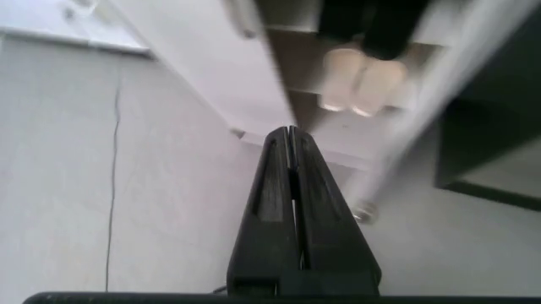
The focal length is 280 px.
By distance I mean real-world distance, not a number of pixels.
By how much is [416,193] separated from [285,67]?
25.05 inches

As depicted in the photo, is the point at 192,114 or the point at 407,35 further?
the point at 192,114

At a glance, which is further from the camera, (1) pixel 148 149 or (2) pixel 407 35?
(1) pixel 148 149

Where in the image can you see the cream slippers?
[359,80]

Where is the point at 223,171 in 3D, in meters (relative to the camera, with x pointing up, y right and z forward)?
(-0.093, -0.175, 1.130)

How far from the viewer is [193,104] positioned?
1251 millimetres

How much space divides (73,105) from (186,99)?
67.7 centimetres

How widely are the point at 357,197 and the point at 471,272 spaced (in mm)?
410

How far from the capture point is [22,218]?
1.348 metres

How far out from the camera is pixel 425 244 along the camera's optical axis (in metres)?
0.896

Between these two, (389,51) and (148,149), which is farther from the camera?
(148,149)

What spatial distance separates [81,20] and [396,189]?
4.309ft

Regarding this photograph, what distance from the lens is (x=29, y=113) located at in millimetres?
1521

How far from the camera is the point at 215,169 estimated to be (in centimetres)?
114.2

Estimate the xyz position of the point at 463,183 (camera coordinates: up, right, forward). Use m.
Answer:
(-0.103, 0.586, 0.795)

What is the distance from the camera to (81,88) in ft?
4.815

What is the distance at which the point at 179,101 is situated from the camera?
1.277m

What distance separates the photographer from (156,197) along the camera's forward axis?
1.178m
